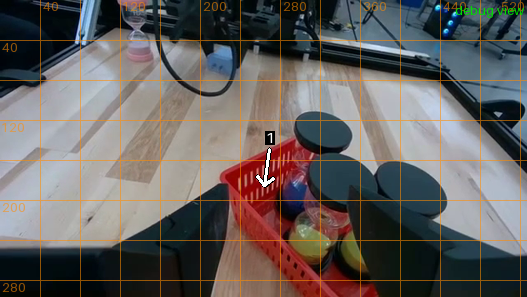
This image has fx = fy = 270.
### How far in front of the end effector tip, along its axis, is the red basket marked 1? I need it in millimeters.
141 millimeters

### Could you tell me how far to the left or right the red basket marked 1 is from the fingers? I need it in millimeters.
11 millimeters left

